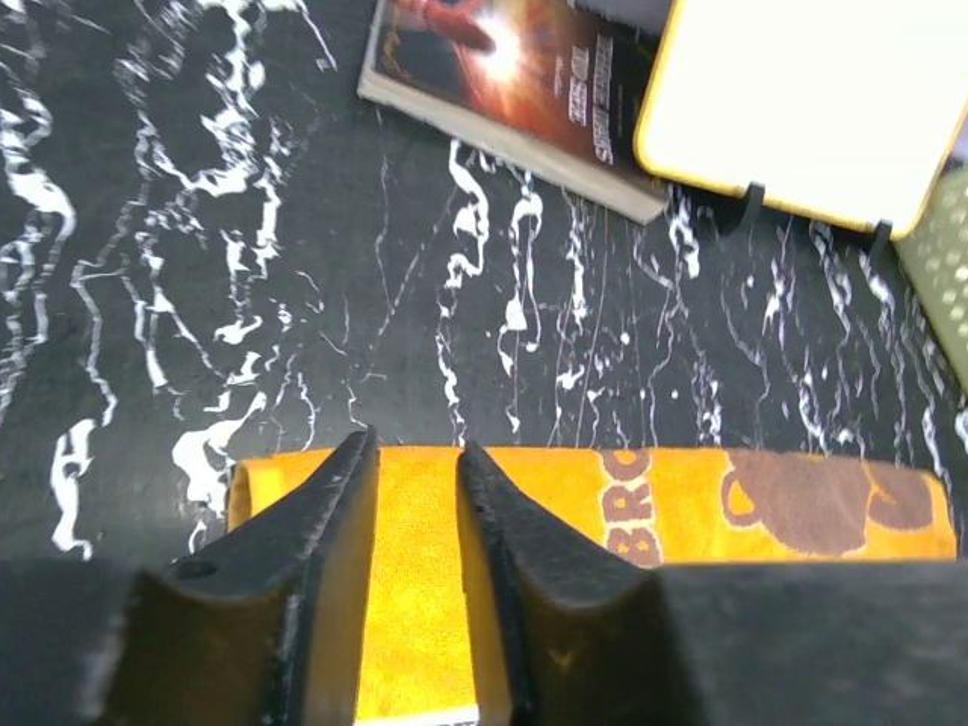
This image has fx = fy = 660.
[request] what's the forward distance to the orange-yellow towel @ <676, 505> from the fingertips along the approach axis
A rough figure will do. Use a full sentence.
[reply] Only counting the approach direction, the orange-yellow towel @ <676, 505> is forward of the fingertip plane by 10 centimeters.
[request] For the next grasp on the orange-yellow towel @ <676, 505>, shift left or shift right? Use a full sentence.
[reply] Relative to the gripper, the orange-yellow towel @ <676, 505> is on the right.
